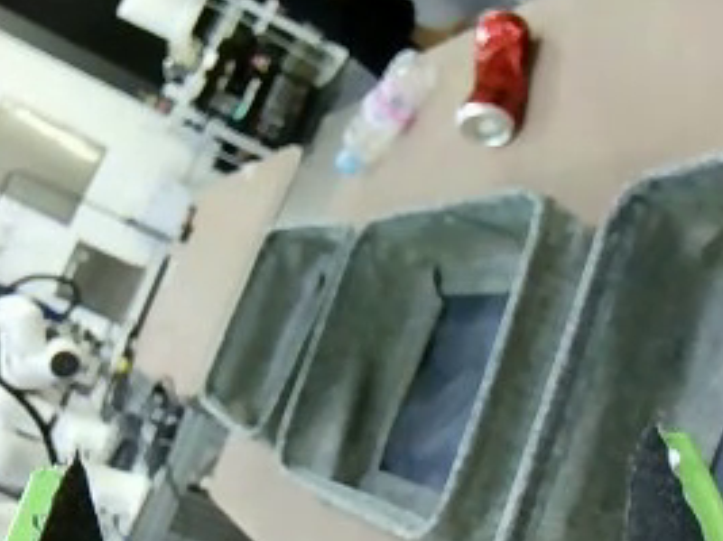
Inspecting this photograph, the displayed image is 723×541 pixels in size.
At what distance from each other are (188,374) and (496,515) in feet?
5.560

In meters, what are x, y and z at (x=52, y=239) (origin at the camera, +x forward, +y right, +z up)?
(6.248, -2.006, 0.191)

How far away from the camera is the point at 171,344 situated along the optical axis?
2435mm

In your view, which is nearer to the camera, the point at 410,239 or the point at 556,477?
the point at 556,477

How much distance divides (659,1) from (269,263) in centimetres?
58.6

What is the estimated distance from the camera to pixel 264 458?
1084 millimetres

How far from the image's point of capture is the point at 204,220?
2.722 m

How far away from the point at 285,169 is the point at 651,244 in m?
1.759

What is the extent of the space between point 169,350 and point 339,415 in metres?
1.723

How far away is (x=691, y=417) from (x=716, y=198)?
0.355ft

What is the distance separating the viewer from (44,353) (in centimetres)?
203.9

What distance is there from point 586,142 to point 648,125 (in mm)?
82

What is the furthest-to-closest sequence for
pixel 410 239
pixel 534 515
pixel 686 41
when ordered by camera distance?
pixel 410 239 > pixel 686 41 > pixel 534 515

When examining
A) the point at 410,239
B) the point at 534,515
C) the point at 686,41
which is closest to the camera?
the point at 534,515

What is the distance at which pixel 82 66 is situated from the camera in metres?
6.207

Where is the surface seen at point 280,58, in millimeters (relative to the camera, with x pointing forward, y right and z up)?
(5900, -488, 1284)

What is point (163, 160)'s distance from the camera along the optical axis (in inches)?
254.73

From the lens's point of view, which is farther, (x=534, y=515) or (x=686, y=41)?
(x=686, y=41)

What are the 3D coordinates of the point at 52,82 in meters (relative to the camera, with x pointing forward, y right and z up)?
(6.178, -2.010, 1.218)

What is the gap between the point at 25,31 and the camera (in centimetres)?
605.4

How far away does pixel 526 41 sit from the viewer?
879 mm

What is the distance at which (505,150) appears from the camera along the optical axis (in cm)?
85.9
